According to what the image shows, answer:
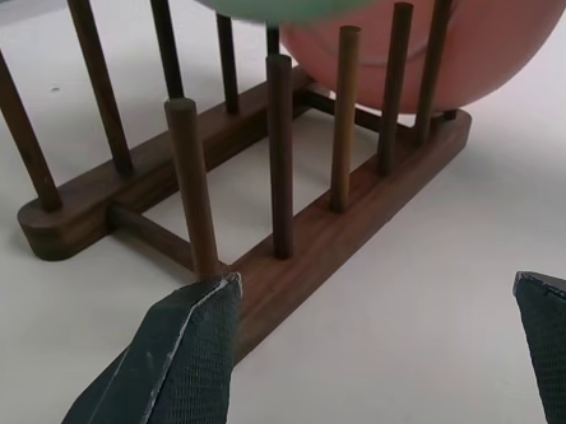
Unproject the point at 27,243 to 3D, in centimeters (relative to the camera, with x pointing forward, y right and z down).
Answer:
(22.6, -11.0, 1.4)

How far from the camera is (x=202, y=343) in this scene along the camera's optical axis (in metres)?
0.081

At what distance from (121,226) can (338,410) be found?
0.126m

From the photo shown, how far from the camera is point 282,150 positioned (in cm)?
17.1

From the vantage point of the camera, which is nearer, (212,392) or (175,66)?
(212,392)

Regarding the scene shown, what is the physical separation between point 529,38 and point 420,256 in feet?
0.367

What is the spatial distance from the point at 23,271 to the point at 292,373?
0.120 metres

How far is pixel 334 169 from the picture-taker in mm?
207

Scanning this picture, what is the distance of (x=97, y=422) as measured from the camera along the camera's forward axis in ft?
0.202

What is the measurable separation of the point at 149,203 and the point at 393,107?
120 millimetres

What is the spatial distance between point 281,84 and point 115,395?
11.5 centimetres

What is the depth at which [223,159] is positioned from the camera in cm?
27.8

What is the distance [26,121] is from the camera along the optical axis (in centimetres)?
20.2

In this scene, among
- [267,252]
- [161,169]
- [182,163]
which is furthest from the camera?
[161,169]

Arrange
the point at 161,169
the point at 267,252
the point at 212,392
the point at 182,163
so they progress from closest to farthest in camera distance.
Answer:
the point at 212,392, the point at 182,163, the point at 267,252, the point at 161,169

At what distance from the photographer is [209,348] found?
0.275ft

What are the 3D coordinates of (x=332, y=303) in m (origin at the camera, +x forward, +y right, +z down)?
(0.199, 0.020, 0.037)

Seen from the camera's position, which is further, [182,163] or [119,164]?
[119,164]

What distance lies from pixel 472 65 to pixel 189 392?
0.217 meters

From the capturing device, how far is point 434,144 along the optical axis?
0.857ft

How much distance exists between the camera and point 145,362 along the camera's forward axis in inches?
2.71

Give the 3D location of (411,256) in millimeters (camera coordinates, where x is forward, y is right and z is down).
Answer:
(219, 57, 20)

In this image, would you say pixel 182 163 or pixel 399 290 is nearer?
pixel 182 163
